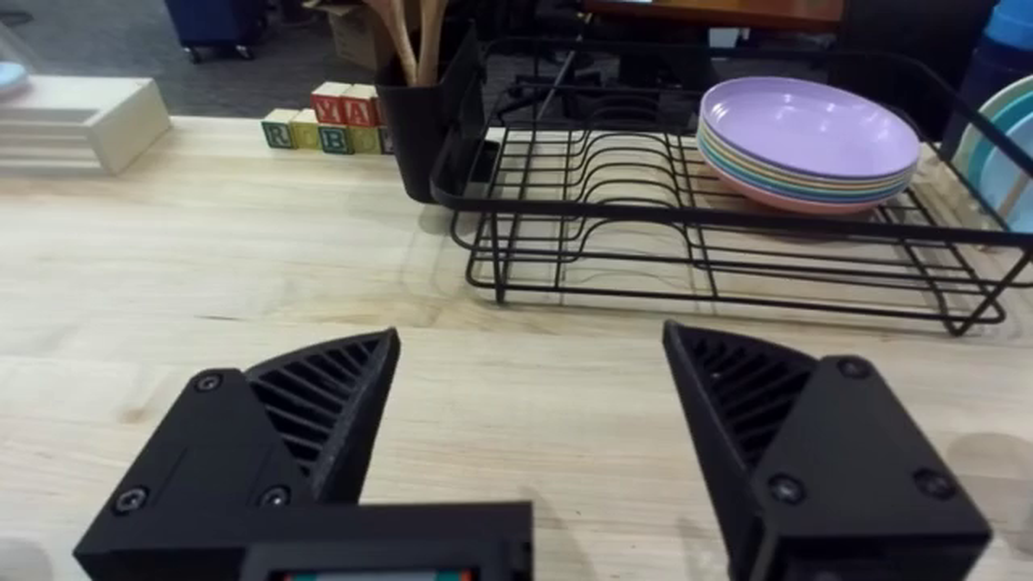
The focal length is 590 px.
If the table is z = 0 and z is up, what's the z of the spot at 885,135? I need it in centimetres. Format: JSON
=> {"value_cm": 6.2}
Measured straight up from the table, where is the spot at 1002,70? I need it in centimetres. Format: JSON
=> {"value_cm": 9.8}
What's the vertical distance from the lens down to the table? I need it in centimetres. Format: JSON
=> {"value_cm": 28.9}
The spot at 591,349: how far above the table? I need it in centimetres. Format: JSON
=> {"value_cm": 0.0}
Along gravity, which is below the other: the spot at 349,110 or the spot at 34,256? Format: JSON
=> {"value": "spot at 34,256"}
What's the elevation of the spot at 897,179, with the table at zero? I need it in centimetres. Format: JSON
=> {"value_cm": 6.2}
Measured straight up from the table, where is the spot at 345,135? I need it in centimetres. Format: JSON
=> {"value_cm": 2.0}
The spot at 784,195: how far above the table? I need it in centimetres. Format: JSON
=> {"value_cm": 4.7}
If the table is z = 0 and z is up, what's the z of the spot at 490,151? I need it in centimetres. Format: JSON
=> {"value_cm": 3.4}
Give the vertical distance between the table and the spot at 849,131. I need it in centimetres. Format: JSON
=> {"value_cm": 5.2}
